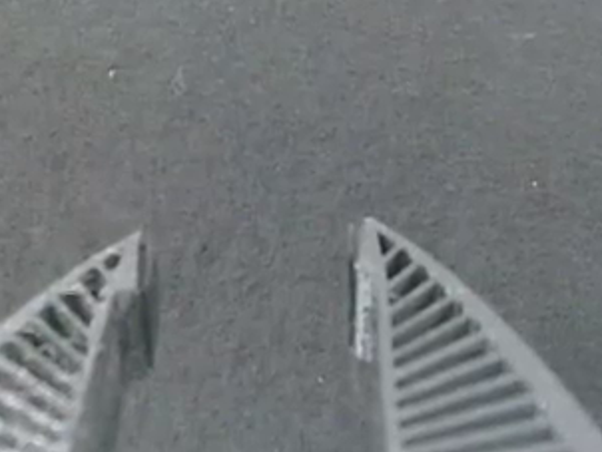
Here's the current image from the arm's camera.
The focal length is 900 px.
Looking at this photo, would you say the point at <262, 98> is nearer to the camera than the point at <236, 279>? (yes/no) no
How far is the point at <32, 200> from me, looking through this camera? roughly 24.3 cm
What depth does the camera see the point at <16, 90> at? roughly 26.8 cm
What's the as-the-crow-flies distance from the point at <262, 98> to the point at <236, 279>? roughly 6.4 cm
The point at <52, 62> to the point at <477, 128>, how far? roughly 13.2 cm
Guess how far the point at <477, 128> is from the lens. roughly 26.3 cm
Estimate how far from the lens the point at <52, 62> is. roughly 27.5 cm
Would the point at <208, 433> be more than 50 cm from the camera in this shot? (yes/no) no
